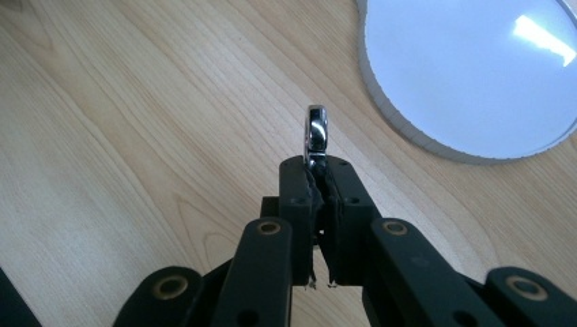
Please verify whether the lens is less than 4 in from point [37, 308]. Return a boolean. False
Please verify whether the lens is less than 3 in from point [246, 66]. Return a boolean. False
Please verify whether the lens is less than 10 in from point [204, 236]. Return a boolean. True
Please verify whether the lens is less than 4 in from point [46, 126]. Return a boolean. False
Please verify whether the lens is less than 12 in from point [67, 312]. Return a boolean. True
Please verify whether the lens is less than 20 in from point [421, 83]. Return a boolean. True
